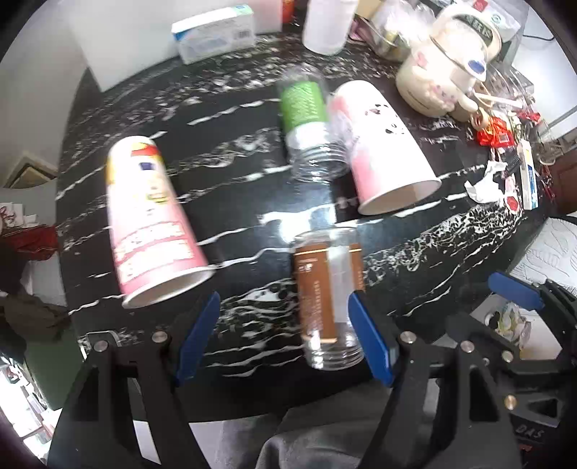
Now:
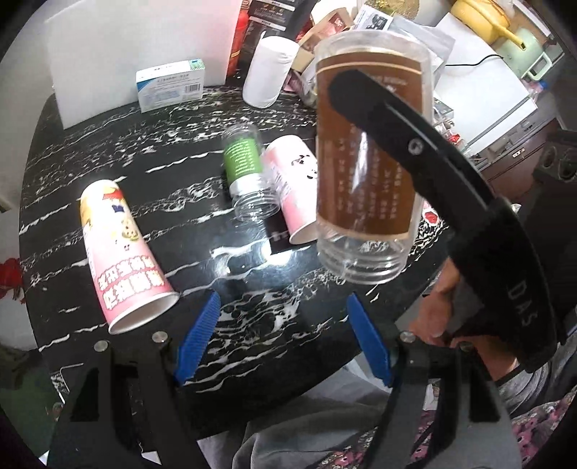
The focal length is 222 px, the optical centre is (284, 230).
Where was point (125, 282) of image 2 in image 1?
[143, 254]
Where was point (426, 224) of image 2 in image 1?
[507, 211]
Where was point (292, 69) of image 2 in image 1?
[358, 16]
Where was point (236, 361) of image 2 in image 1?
[273, 349]
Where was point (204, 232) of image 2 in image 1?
[253, 192]
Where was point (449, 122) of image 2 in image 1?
[530, 97]
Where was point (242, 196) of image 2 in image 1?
[302, 150]
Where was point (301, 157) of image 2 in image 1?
[377, 106]
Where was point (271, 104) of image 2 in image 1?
[337, 52]
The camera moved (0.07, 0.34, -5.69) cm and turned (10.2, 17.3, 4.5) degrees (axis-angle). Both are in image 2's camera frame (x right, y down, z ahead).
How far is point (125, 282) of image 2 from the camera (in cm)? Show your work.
In image 1: (143, 254)
Lens distortion: too large to triangulate
Estimated depth ≈ 15.3 cm
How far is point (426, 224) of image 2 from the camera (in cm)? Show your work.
In image 1: (507, 211)
Lens distortion: too large to triangulate
Estimated depth ≈ 42.6 cm
